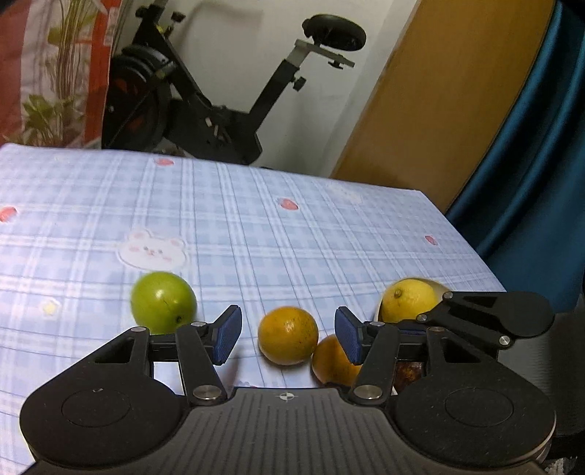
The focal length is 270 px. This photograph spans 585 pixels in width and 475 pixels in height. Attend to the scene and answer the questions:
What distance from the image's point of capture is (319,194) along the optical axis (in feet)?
1.340

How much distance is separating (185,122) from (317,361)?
102.4cm

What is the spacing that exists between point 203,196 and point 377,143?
1.481 feet

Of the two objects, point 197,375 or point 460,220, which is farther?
point 460,220

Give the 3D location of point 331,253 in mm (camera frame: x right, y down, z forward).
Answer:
(50, 8, 312)

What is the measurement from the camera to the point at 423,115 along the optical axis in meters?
0.517

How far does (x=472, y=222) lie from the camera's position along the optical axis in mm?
630

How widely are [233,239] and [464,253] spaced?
44.6 cm

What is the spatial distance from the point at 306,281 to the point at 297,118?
3.536 feet

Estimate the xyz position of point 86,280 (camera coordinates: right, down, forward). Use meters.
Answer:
(-0.162, 0.027, 0.177)

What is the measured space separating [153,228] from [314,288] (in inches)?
6.63

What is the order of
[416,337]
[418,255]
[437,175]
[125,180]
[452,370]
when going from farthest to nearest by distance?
[437,175] → [418,255] → [125,180] → [416,337] → [452,370]

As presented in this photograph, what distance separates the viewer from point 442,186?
0.621m

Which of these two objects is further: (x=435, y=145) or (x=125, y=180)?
(x=435, y=145)

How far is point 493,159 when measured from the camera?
0.527m

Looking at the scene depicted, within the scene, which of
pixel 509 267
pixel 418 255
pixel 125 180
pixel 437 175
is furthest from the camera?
pixel 437 175

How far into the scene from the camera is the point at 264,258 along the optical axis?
26.8 cm

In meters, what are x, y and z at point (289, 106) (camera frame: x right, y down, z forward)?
(0.007, -0.629, 1.116)

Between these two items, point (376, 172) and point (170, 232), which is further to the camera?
point (376, 172)

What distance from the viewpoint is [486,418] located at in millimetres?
41

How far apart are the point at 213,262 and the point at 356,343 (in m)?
0.171

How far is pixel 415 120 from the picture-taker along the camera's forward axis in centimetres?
52.8

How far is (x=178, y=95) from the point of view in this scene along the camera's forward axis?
894 mm
